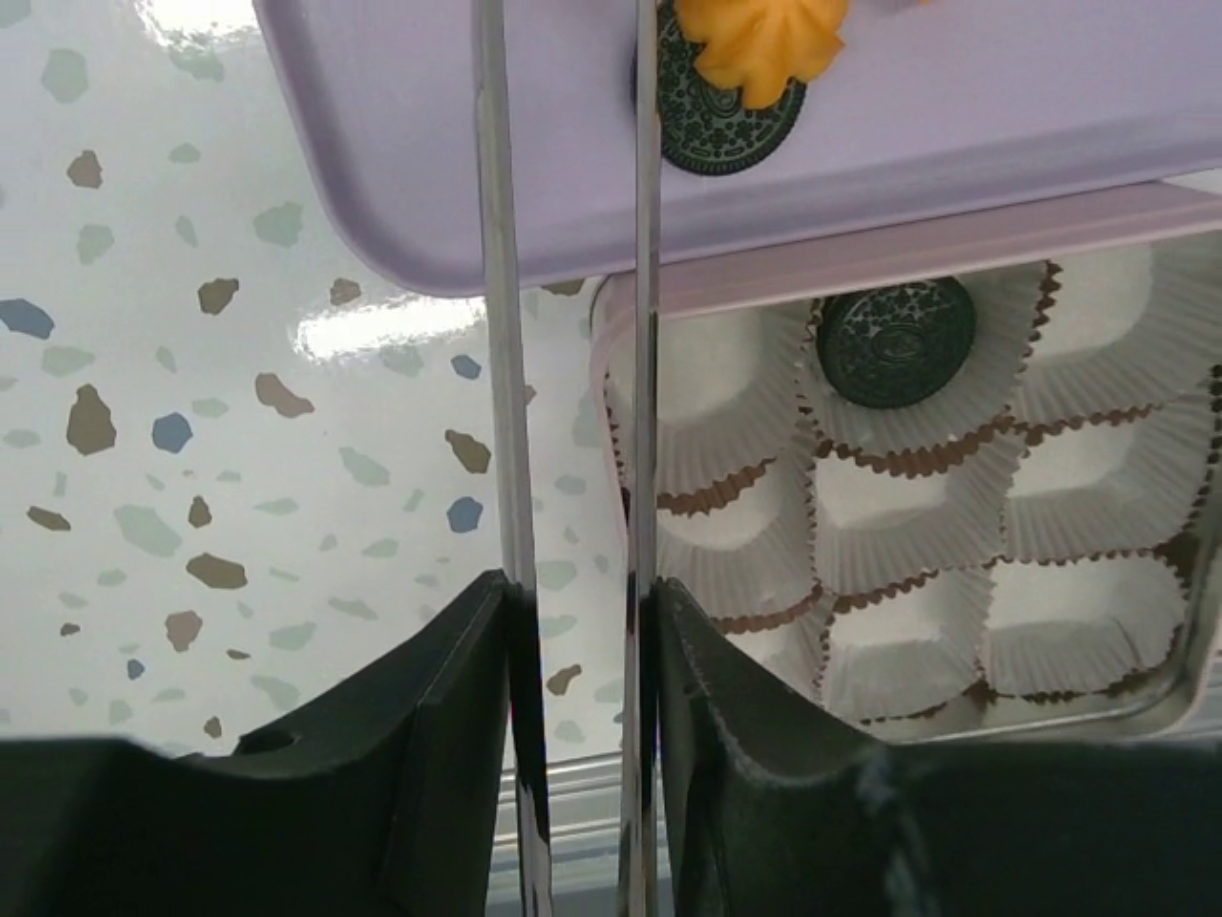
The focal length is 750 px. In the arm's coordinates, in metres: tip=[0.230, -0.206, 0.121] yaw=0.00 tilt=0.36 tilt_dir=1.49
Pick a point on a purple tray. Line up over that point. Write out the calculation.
Purple tray: at (961, 106)
Where the gripper would land: (584, 385)
Offset right in the image: about 0.105 m
Offset up in the image: about 0.085 m
Image right, in the arm's axes = (cos(yaw), sin(yaw)) = (cos(0.00), sin(0.00)) = (1.000, 0.000)
Image up, in the arm's axes = (-sin(yaw), cos(yaw)) = (0.000, 1.000)
Move = offset right * image right + offset up * image up = 0.105 * (1.000, 0.000) + 0.085 * (0.000, 1.000) = (0.105, 0.085) m
Goal = tip + move = (0.230, -0.206) + (0.105, 0.085) = (0.335, -0.121) m
Distance to move = sqrt(0.105^2 + 0.085^2) = 0.135 m
Already lined up (within 0.02 m)? 0.135 >= 0.02, so no
